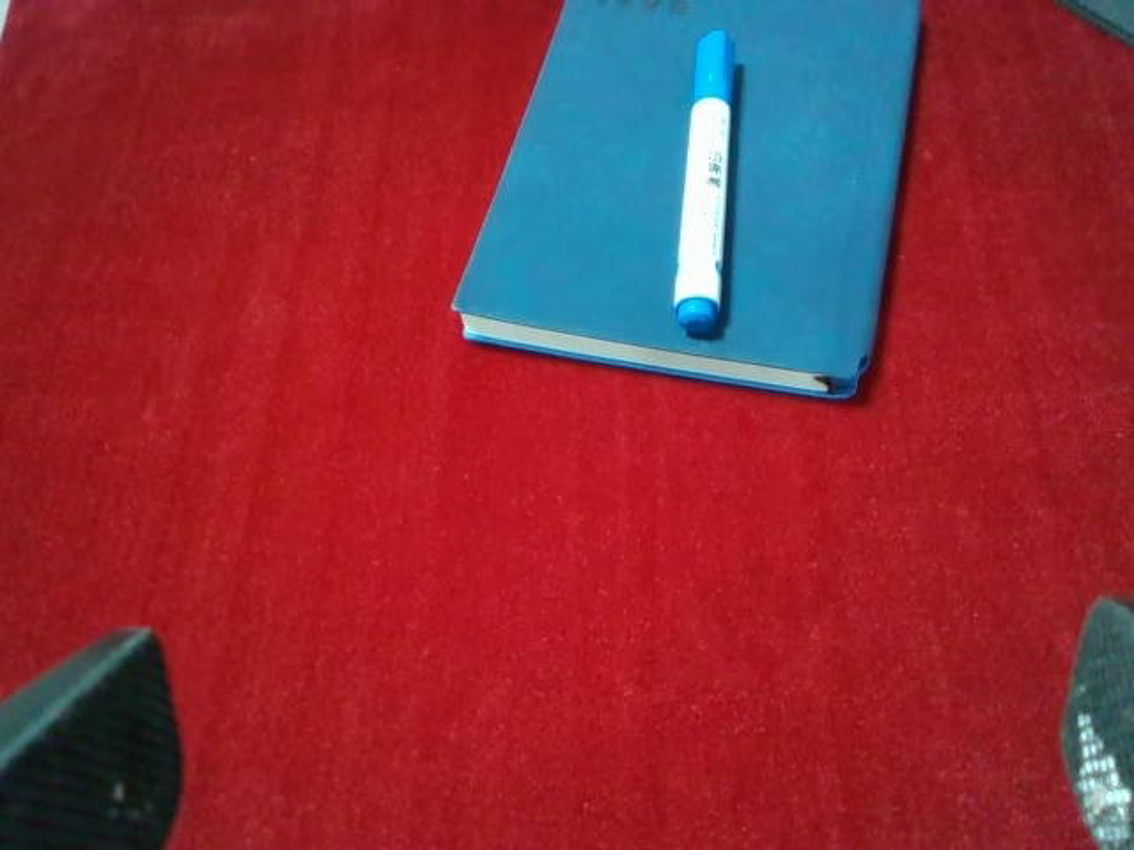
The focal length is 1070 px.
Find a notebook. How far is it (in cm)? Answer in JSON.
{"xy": [573, 264], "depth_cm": 41.6}
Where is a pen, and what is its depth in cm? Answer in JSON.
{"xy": [711, 115], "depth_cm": 43.0}
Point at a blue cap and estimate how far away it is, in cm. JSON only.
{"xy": [714, 71], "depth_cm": 44.0}
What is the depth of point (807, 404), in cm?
39.4
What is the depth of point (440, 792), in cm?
33.6
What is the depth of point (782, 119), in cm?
44.5
